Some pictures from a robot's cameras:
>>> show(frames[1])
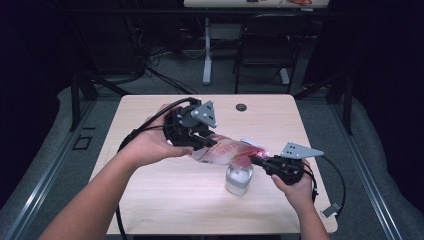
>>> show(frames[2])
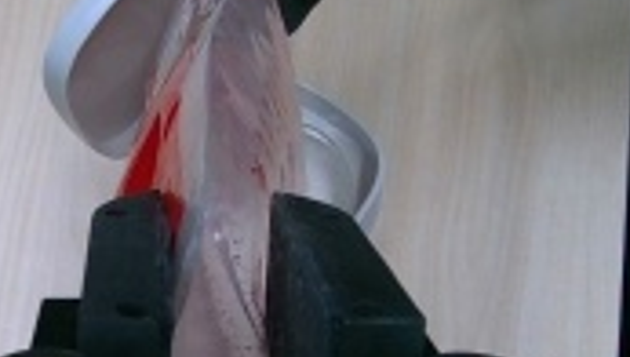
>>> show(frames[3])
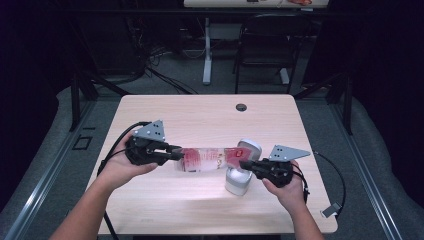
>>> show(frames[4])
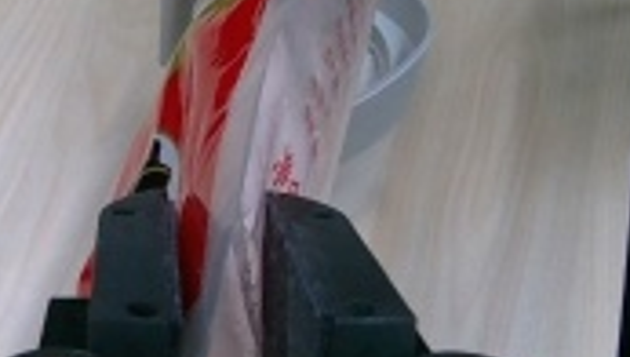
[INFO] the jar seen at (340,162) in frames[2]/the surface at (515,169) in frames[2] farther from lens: the surface at (515,169) in frames[2]
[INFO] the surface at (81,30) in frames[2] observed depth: 9.5 inches
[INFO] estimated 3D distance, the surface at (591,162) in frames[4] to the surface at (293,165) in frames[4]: 11.9 inches
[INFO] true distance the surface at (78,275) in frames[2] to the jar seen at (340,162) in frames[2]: 6.3 inches
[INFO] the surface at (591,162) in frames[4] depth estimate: 15.8 inches
